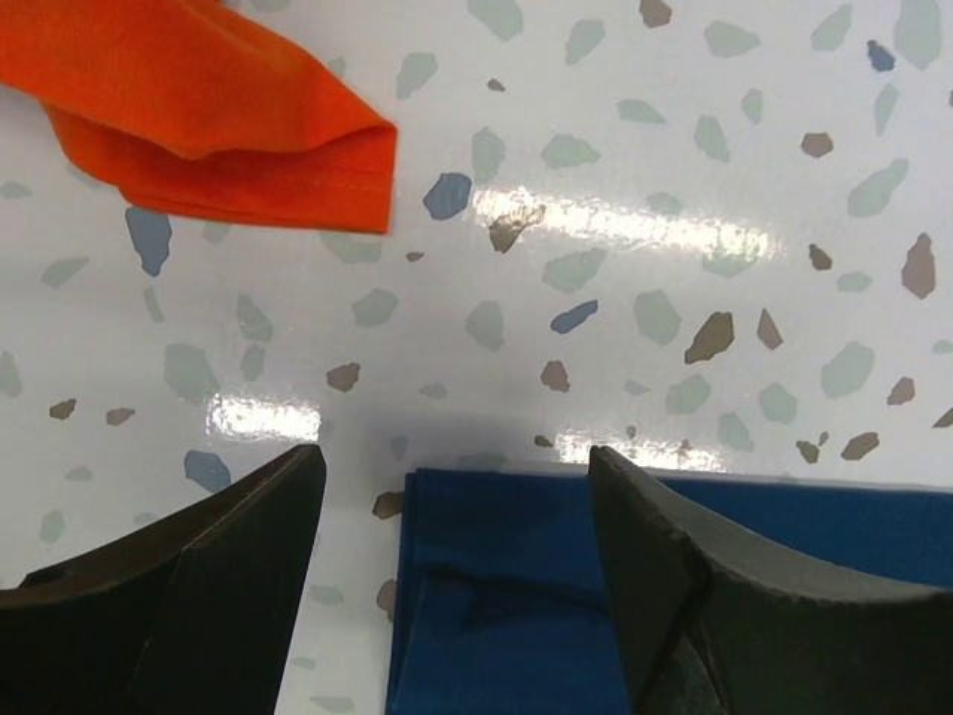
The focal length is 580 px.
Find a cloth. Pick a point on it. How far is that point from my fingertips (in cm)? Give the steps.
Where the fingertips would meet: at (454, 458), depth: about 14.8 cm
Cloth: at (189, 107), depth: about 11.7 cm
Forward = object depth - fingertip depth = 11.7 - 14.8 = -3.1 cm
Right of the fingertips: about -5.2 cm
Down from the fingertips: about -7.6 cm
Total distance = sqrt(forward^2 + right^2 + down^2) = sqrt((-3.1)^2 + (-5.2)^2 + (-7.6)^2) = 9.7 cm
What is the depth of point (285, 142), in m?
0.14
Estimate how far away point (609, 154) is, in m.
0.18
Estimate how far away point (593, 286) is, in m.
0.18
